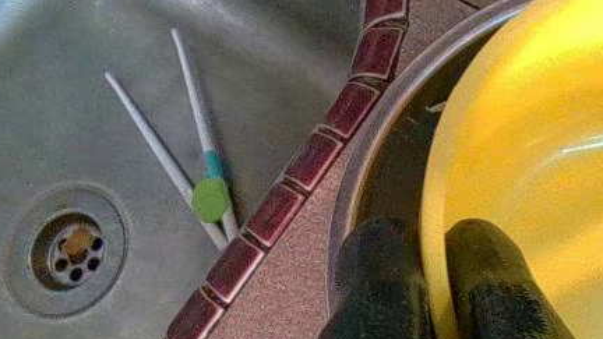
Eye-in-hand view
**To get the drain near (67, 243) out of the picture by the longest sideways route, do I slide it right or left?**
Right

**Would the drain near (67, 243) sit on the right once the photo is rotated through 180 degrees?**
Yes

